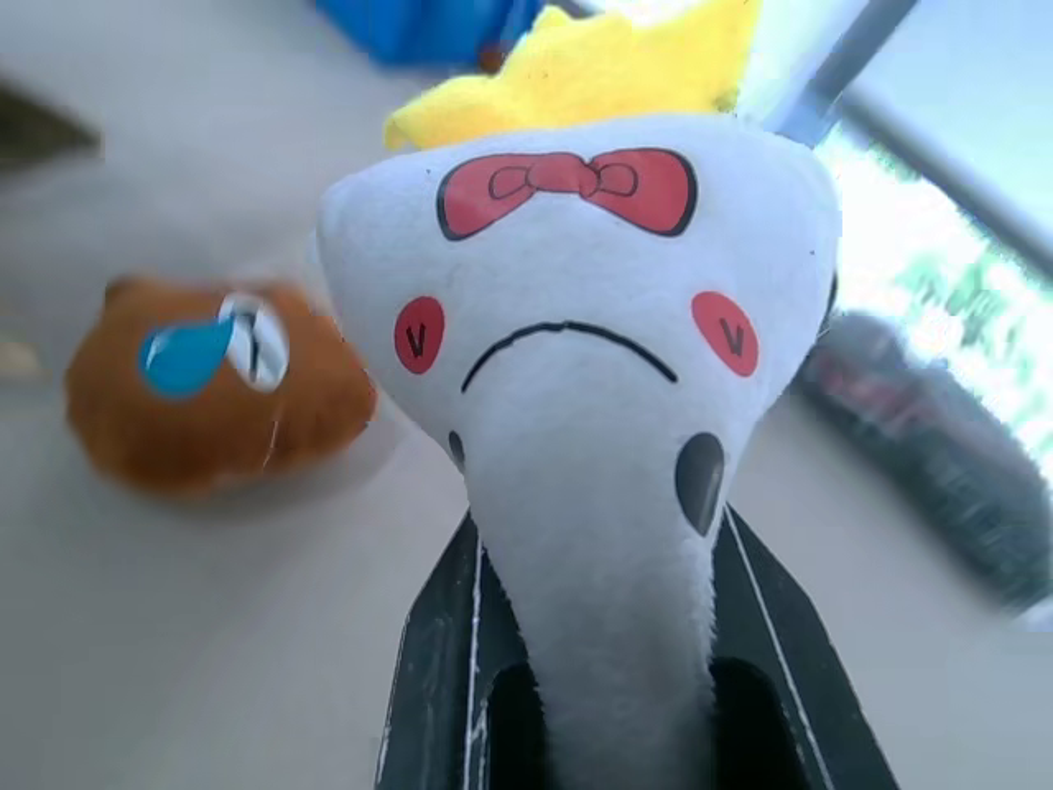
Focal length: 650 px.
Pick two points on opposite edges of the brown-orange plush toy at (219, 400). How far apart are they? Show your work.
True span: about 6.8 cm
Opposite edges: (217, 486), (224, 285)
Apparent span = sqrt((224 - 217)^2 + (486 - 285)^2) = 201 px
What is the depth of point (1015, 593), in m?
0.40
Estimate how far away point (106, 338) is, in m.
0.20
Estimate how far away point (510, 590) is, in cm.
6.1
